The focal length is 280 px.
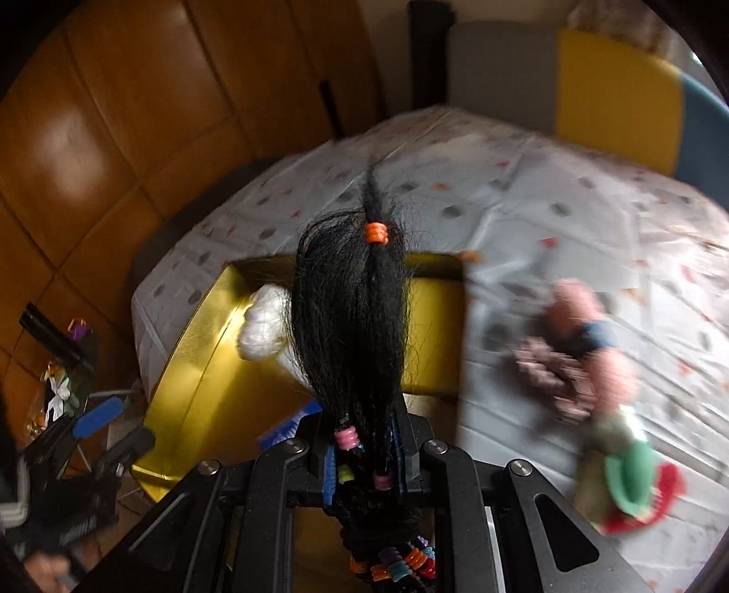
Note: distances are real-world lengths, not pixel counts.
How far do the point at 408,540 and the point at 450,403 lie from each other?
0.368ft

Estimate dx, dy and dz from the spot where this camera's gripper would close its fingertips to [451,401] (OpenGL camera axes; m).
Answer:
(0.060, -0.021, -0.053)

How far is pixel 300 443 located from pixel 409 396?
0.397ft

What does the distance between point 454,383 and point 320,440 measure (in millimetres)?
129

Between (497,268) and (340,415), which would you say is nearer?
(340,415)

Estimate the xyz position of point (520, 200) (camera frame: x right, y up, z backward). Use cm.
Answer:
(23.0, 17.2, -33.6)

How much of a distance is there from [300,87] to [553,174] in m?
0.973

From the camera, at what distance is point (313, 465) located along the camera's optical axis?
0.073 meters

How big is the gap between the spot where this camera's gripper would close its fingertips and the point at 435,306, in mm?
120

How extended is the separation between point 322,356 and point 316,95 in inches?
47.58

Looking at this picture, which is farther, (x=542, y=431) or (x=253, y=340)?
(x=253, y=340)

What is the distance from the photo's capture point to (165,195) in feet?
2.172

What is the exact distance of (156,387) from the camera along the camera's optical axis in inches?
8.84

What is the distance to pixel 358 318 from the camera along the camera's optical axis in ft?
0.288

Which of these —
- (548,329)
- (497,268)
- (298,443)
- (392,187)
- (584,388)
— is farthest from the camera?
(392,187)

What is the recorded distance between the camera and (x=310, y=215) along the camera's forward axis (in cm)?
41.8

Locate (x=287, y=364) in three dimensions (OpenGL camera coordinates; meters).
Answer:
(-0.066, -0.040, -0.239)

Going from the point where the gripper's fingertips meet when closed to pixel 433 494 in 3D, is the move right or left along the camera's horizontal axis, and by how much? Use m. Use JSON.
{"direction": "right", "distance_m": 0.019}

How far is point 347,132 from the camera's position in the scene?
103.5 cm

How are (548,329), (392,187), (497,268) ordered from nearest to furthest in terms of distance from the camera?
(548,329) < (497,268) < (392,187)

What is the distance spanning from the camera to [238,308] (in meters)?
0.332

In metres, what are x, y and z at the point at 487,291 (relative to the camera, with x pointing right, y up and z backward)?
(0.125, 0.028, -0.261)

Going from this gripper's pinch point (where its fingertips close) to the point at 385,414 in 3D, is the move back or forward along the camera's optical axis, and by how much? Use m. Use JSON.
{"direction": "back", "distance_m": 0.045}

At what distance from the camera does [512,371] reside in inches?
8.21

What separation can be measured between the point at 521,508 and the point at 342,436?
5.8cm

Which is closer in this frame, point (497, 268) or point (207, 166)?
point (497, 268)

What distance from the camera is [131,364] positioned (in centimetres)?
75.9
